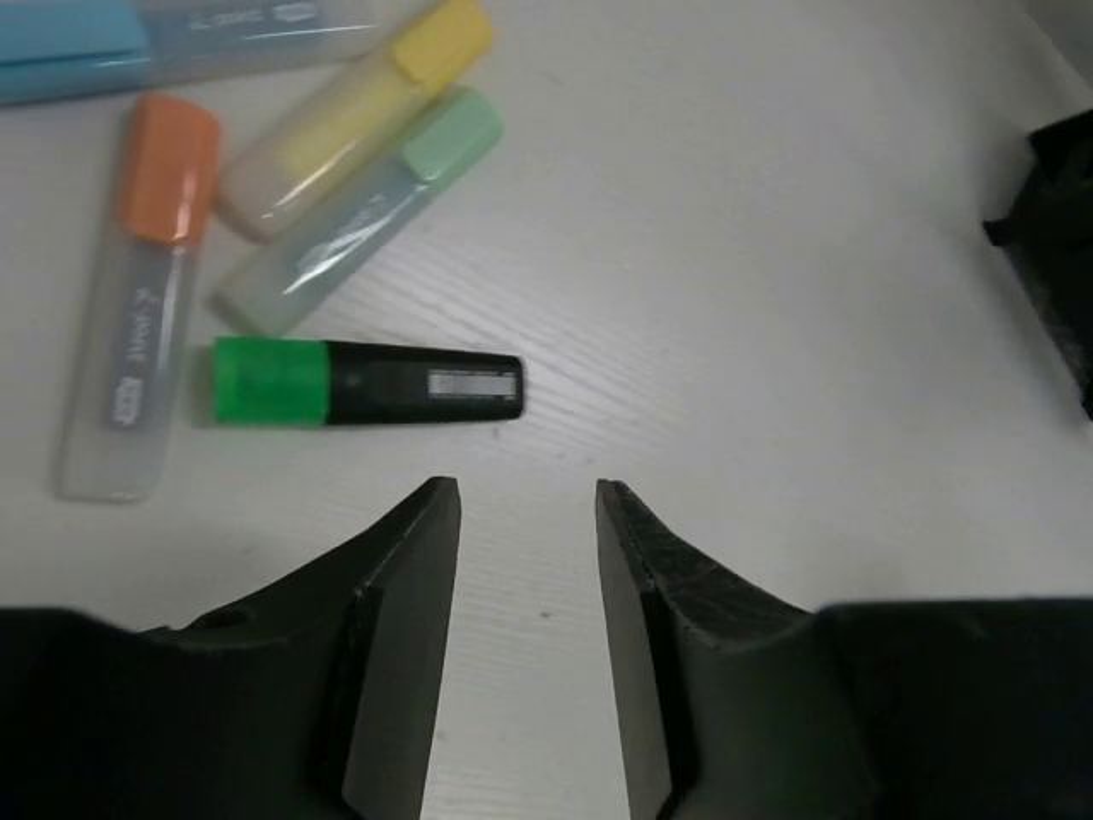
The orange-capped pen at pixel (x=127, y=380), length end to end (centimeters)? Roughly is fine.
12 cm, roughly.
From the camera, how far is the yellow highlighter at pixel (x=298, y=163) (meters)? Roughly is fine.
About 0.21 m from the camera.
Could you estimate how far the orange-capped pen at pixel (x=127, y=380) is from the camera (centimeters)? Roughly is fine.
The orange-capped pen at pixel (x=127, y=380) sits about 19 cm away.
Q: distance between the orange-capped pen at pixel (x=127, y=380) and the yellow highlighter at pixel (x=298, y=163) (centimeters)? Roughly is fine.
Looks like 8 cm.
